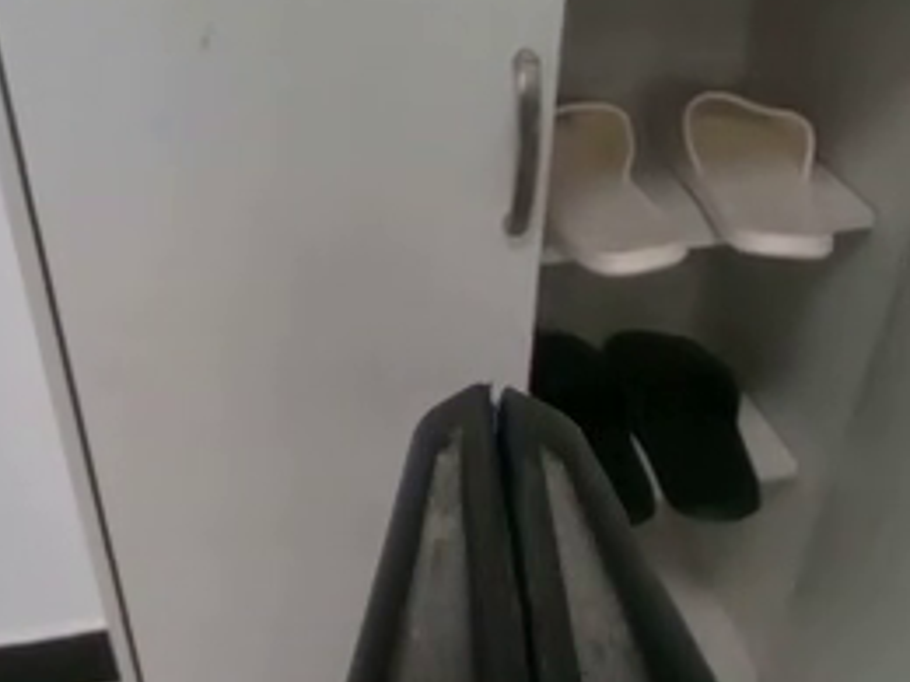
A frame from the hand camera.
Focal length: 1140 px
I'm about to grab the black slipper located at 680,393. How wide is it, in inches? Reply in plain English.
I'd say 3.6 inches.
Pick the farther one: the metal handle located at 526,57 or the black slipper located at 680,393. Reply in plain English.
The more distant is the black slipper.
